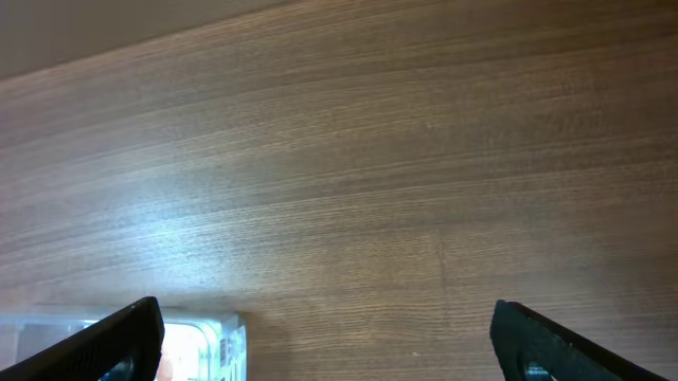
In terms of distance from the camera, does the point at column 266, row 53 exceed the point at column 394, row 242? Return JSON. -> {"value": true}
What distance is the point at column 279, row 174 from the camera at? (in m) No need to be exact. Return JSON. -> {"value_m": 0.38}
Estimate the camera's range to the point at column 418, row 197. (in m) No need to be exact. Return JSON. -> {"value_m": 0.35}
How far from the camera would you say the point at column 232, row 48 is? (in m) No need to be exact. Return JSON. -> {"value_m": 0.41}
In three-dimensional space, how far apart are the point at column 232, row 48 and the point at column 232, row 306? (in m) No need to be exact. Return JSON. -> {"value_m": 0.30}
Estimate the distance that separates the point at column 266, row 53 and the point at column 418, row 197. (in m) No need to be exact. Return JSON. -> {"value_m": 0.24}
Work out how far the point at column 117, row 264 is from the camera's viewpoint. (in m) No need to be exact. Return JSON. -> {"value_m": 0.39}
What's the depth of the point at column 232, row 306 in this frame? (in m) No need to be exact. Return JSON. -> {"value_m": 0.36}
